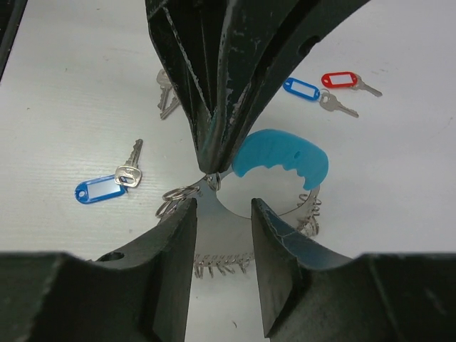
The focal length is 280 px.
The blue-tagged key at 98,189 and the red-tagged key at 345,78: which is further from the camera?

red-tagged key

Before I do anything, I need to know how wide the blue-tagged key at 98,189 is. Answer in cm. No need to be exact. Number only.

2

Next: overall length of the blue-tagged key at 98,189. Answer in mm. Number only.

41

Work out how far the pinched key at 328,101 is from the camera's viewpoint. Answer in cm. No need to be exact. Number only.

35

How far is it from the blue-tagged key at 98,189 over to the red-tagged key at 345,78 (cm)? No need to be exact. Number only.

32

